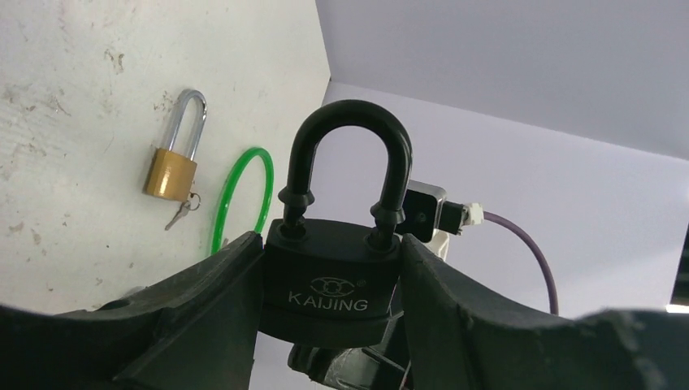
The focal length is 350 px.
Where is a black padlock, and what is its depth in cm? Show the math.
Pixel: (333, 262)
Edges: (282, 218), (394, 229)
Apparent span = √((394 - 282)² + (229 - 218)²) = 113 px
True span ≈ 4.1 cm
Distance from the camera = focal length · true span / apparent span = 350 · 4.1 / 113 = 12.7 cm
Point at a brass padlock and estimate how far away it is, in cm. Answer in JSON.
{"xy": [173, 168], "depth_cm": 34.3}
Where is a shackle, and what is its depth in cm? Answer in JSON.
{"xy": [190, 93], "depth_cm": 35.0}
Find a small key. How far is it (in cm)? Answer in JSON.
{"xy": [185, 207], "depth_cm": 40.3}
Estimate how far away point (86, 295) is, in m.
0.29
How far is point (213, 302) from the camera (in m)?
0.09
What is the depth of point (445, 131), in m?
0.91
